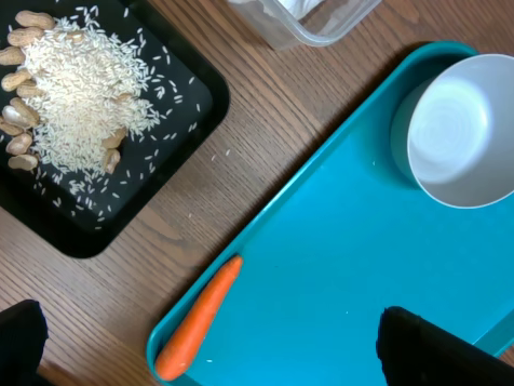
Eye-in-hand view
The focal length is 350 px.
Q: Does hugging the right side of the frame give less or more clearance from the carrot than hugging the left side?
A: More.
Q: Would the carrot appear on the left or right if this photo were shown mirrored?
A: Right.
